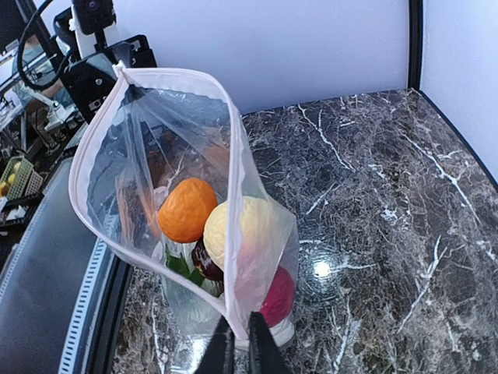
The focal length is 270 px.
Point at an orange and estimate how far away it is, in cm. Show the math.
Location: (184, 213)
Edges: (172, 239), (201, 180)
Span in the image = √((201 − 172)² + (239 − 180)²) = 66 px
Actual span ≈ 7.1 cm
Depth = focal length × actual span ÷ span in the image = 270 × 7.1 ÷ 66 = 29.0 cm
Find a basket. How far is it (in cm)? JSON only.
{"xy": [23, 175], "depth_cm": 102.5}
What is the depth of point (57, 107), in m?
1.15
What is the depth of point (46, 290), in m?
0.46
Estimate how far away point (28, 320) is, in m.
0.41
